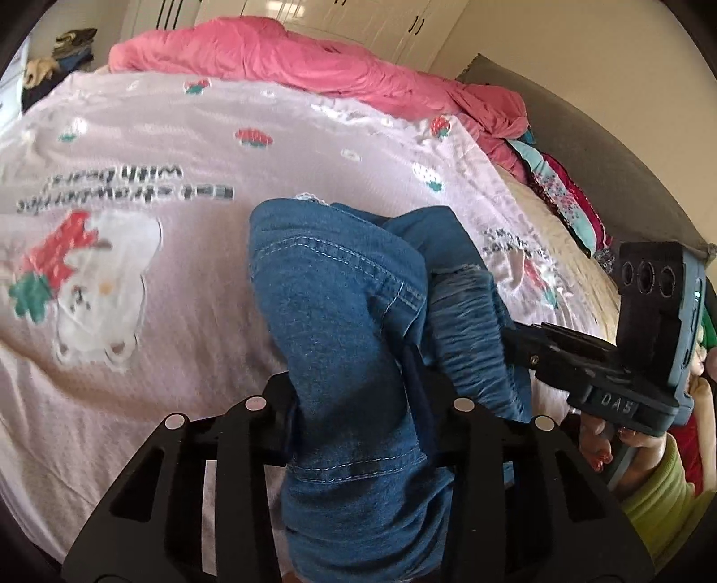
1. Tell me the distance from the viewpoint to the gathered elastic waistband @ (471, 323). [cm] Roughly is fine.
approximately 13 centimetres
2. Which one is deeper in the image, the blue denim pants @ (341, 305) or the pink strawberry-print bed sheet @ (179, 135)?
the pink strawberry-print bed sheet
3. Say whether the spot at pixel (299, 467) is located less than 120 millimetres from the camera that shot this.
yes
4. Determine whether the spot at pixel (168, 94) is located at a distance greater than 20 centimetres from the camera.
yes
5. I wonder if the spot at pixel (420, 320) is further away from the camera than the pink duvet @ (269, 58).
no
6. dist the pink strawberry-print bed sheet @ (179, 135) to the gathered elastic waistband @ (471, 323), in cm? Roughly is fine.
approximately 38 centimetres
